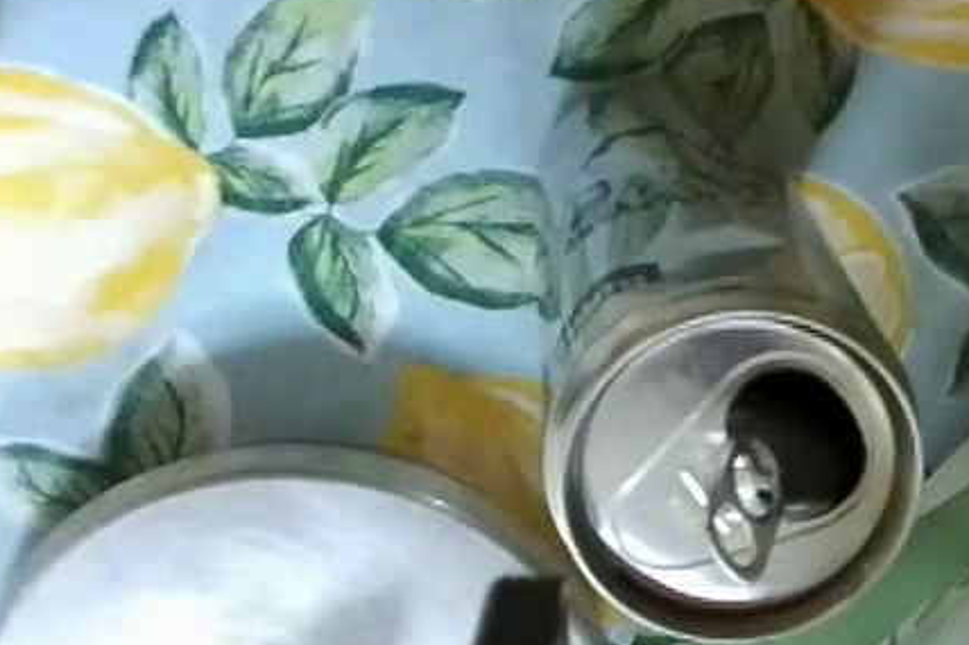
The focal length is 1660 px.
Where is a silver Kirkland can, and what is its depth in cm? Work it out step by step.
Pixel: (727, 433)
Opposite edges: (545, 360), (894, 358)
Apparent size = sqrt((894 - 545)^2 + (360 - 358)^2) = 349 px
True size: about 5.0 cm
Depth = focal length * true size / apparent size = 1660 * 5.0 / 349 = 23.8 cm
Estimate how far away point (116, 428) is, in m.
0.39
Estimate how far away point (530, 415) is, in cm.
39.5
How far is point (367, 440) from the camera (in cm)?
39.3
